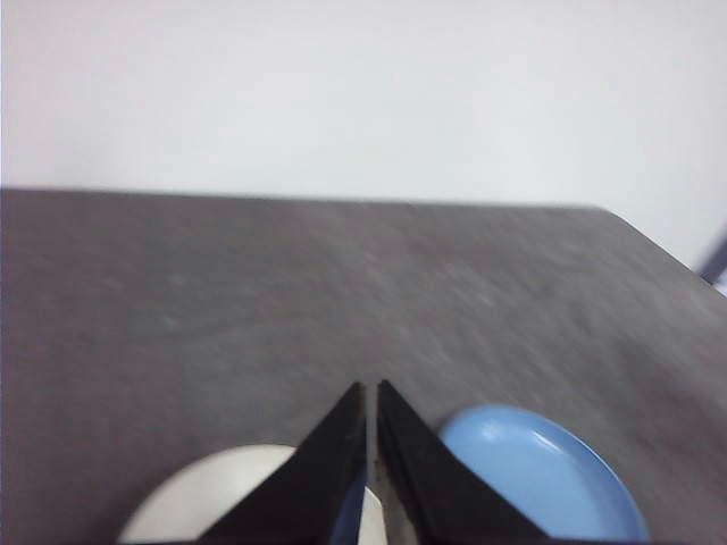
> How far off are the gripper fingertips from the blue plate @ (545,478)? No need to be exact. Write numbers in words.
Eighteen inches
